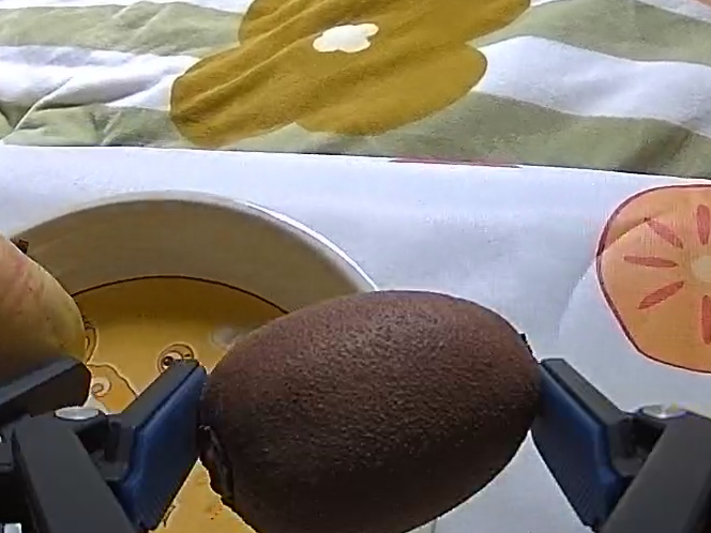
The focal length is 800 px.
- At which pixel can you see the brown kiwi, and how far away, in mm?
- (369, 416), 117 mm
